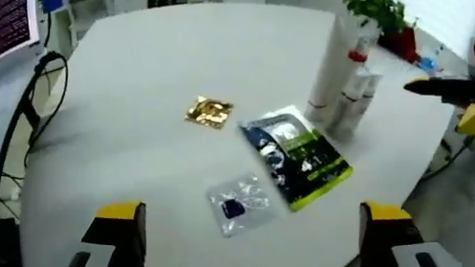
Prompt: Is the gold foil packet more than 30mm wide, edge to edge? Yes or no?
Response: Yes.

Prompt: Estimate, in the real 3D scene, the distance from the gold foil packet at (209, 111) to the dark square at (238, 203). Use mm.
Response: 165

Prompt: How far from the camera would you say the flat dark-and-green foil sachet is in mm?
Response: 278

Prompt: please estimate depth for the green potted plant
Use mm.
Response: 765

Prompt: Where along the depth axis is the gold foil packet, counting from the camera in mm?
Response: 331

